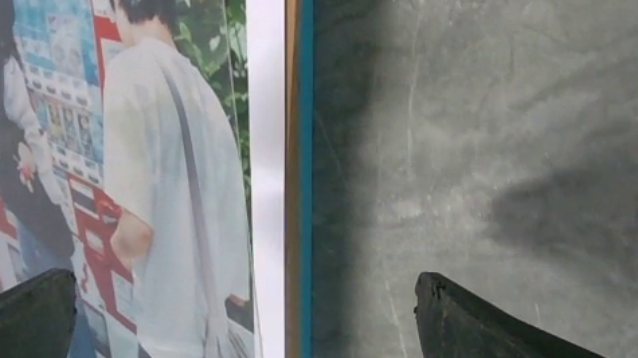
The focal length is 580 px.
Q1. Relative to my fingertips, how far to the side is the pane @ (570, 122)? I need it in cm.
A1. 7.7 cm right

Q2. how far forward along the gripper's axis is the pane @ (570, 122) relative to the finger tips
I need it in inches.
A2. 0.8 in

